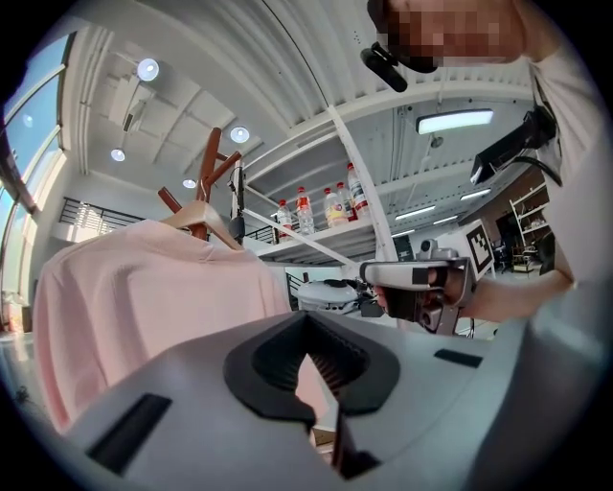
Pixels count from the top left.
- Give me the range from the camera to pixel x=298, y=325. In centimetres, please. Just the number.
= 9.1
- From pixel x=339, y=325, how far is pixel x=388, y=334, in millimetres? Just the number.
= 29
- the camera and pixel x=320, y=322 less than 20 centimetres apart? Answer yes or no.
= yes
